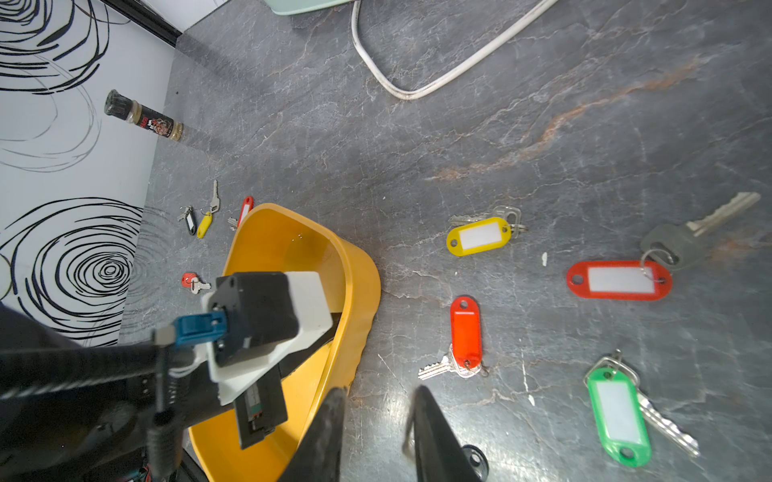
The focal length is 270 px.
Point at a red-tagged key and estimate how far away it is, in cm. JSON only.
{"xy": [465, 310], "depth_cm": 21.1}
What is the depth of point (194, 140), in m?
0.507
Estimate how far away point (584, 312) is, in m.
0.174
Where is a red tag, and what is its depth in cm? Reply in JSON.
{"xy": [601, 280], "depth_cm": 16.9}
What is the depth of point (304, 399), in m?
0.283
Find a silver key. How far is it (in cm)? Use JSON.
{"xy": [674, 239], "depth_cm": 15.5}
